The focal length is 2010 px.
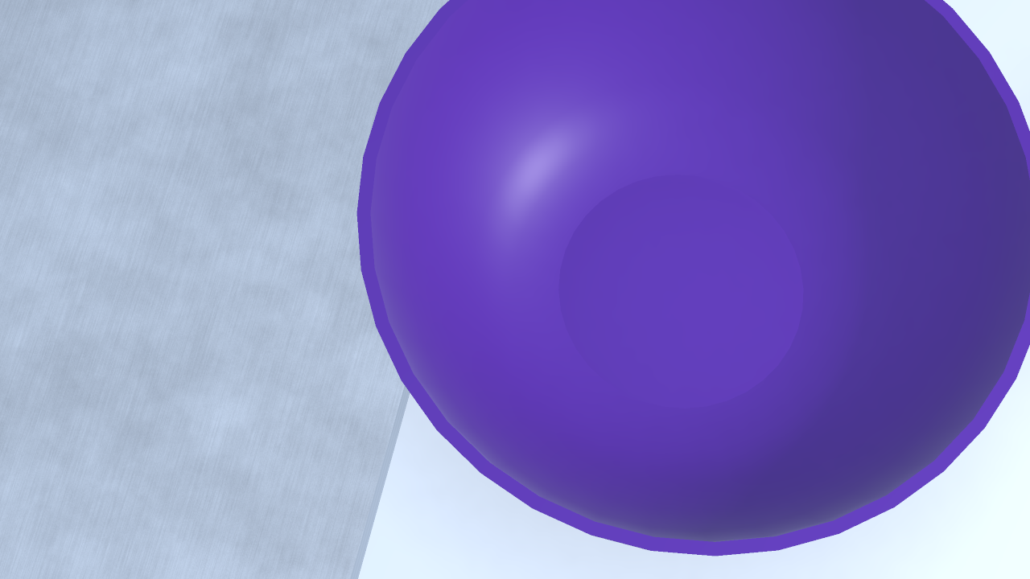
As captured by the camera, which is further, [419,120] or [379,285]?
[419,120]

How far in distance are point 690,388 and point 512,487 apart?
81 millimetres

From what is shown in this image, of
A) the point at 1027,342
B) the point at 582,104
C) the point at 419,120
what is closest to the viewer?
the point at 1027,342

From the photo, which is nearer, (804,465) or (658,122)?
(804,465)

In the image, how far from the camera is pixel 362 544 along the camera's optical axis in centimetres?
48.2

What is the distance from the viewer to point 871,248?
1.613 feet

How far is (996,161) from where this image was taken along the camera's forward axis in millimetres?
458

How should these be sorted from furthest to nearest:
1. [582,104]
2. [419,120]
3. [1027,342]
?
[582,104]
[419,120]
[1027,342]

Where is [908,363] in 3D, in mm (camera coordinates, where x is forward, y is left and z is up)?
(472, -93, -17)

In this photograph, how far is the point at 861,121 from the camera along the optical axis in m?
0.490

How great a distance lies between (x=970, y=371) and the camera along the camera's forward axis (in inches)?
17.71

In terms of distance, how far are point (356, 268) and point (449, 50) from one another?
0.975 m

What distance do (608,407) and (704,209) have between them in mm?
57

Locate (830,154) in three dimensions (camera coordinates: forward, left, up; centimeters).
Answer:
(49.7, -7.8, 3.3)

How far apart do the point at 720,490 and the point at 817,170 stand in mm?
88

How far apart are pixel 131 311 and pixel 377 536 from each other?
3.187 ft

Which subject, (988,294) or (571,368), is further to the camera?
(571,368)

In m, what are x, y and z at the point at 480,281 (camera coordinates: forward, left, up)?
(0.486, 0.008, 0.002)

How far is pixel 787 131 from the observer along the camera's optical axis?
19.69 inches

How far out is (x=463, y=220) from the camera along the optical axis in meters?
0.484

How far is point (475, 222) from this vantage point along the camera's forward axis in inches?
19.20

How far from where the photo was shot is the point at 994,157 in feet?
1.504

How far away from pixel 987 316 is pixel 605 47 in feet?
0.374
